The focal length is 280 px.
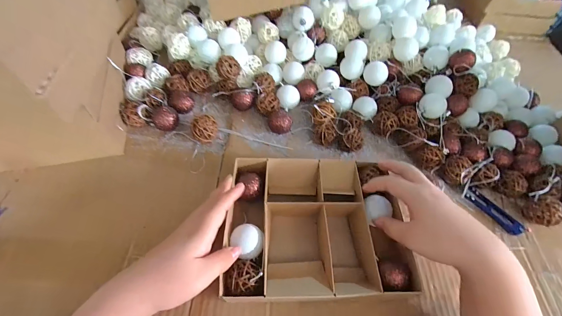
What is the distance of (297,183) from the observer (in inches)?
14.57

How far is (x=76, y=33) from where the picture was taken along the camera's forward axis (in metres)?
0.287

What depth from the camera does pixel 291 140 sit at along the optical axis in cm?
43.4

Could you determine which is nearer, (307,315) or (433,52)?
(307,315)

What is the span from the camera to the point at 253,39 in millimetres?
515

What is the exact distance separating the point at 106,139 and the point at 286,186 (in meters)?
0.239

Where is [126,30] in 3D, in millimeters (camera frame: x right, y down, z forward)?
(-287, -237, 514)

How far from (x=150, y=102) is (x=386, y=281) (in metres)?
0.400

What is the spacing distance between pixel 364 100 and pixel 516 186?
0.243m

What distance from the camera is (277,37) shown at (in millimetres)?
516

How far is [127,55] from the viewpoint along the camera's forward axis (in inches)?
18.56

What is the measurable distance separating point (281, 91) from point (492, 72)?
0.366m

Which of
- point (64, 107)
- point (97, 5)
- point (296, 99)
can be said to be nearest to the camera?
point (64, 107)

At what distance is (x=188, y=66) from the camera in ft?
1.574

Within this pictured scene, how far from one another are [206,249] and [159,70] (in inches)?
12.85

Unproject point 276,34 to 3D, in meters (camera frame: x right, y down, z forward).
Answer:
(-0.007, -0.229, 0.511)

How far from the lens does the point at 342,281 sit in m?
0.313

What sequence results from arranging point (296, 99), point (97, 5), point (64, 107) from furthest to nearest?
point (296, 99) > point (97, 5) > point (64, 107)

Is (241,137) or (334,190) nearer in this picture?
(334,190)

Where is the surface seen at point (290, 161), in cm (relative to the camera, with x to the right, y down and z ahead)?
(1.3, 0.4, 37.0)

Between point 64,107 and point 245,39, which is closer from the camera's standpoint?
point 64,107

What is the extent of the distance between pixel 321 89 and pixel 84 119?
0.332 m

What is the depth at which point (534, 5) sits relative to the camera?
2.067ft
